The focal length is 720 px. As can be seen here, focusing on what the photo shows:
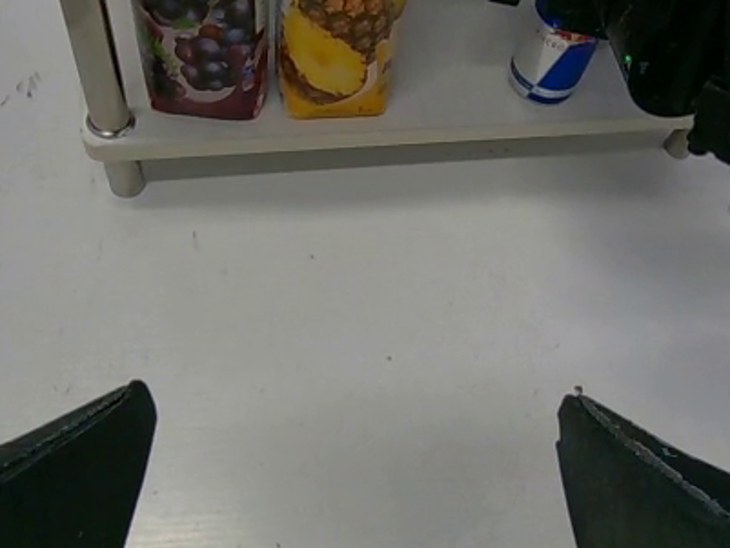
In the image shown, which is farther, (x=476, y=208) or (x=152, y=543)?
(x=476, y=208)

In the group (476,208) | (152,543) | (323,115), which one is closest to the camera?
(152,543)

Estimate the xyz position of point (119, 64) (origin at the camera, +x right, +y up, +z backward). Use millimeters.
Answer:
(-160, 136, -475)

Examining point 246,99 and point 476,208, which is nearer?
point 246,99

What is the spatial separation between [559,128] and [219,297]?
272mm

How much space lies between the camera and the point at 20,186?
0.510 meters

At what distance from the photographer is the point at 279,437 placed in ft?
1.449

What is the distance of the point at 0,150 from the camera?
1.714 feet

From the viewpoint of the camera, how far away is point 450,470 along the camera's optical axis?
445 mm

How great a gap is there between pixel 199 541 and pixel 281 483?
0.058 metres

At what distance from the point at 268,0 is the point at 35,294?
0.783 feet

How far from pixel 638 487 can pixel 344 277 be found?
1.345ft

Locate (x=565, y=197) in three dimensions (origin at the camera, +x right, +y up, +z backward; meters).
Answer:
(0.160, 0.061, -0.570)

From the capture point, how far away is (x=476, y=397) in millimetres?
472

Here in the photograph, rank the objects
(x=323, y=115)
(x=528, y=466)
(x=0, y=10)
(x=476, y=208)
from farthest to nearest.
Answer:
(x=0, y=10)
(x=476, y=208)
(x=323, y=115)
(x=528, y=466)

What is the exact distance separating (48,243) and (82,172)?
0.206 feet

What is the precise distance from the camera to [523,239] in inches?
21.40

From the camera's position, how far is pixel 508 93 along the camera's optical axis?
0.529m

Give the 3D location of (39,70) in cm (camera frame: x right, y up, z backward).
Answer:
(-25.1, 15.7, -56.4)

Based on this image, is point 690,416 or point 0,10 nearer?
point 690,416

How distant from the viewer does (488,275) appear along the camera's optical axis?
52.3 centimetres

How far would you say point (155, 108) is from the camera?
1.554 ft

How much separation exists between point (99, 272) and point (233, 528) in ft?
0.643
